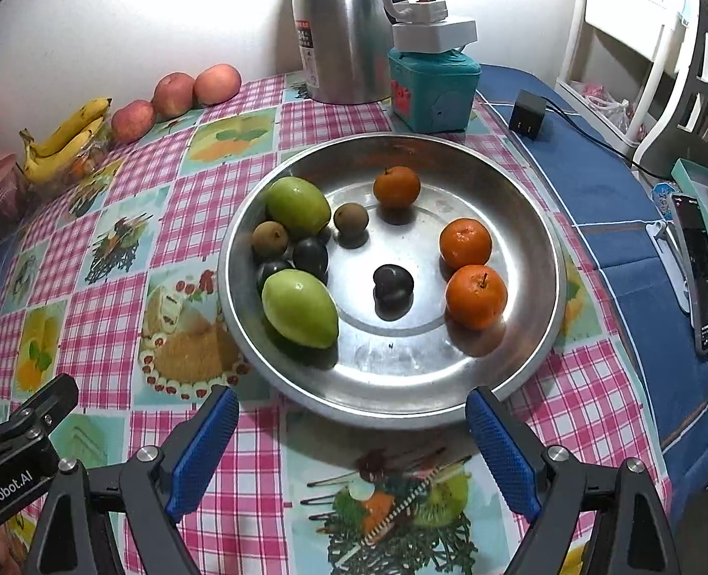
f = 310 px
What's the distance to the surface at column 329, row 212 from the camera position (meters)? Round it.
0.22 m
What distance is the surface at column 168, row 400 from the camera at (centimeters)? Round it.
18 cm
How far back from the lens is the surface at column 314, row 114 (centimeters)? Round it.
33 cm
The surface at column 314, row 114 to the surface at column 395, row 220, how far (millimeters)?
200 mm
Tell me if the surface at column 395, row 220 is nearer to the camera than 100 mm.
No
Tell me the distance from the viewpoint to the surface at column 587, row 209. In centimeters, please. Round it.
24 cm
